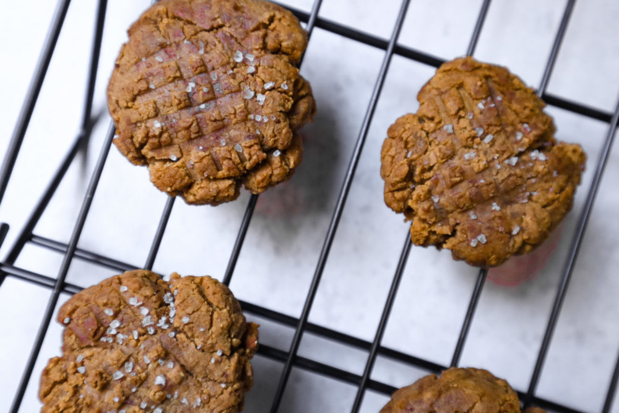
Of the cookie with crosshatch marks at <479, 165> and point <78, 132>, the one in front from the camera's view is the cookie with crosshatch marks at <479, 165>.
The camera sees point <198, 69> at a depth of 22 centimeters.
The straight-line distance between the cookie with crosshatch marks at <479, 165> and point <136, 231> is 12 centimeters.
Along the camera's viewing axis, point <136, 231> is 27 centimeters out.
Point <23, 341> sits 27 centimeters from the camera.
A straight line from point <78, 132> to point <198, 69> would be 7 centimeters long.
